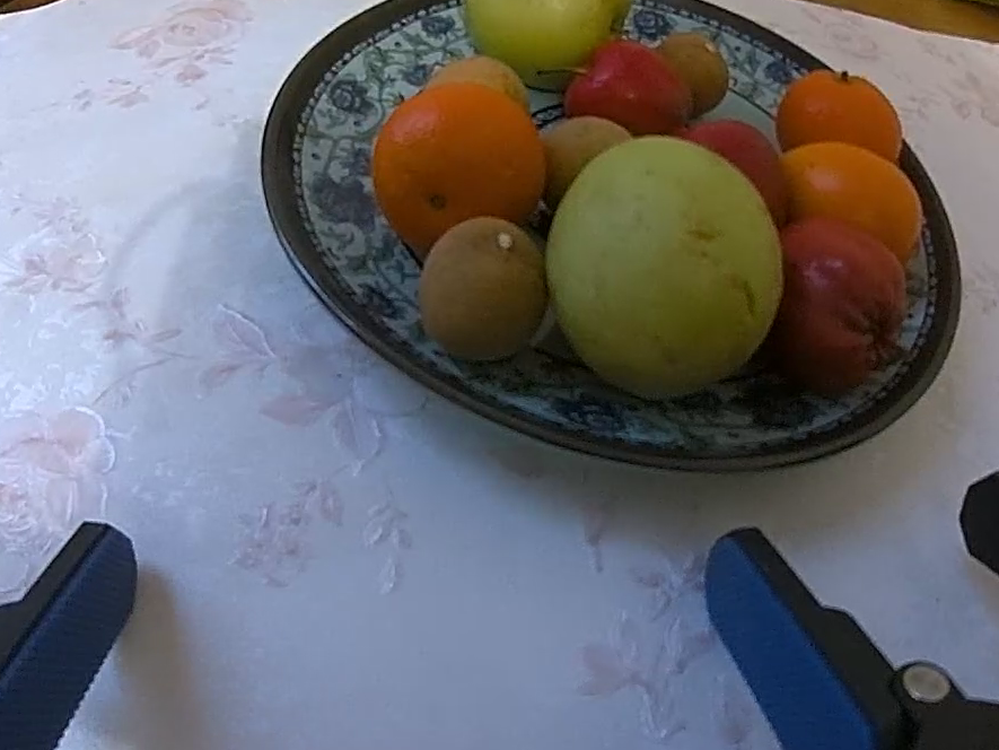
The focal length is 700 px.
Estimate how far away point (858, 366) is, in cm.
11.0
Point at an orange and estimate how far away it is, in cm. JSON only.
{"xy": [455, 151], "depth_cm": 12.6}
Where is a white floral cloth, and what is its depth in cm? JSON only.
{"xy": [418, 748], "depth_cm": 9.4}
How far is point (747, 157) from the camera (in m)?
0.135
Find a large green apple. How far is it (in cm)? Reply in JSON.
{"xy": [662, 249], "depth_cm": 9.9}
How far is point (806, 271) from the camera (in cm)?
11.2
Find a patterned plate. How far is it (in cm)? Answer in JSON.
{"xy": [750, 421], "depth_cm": 11.8}
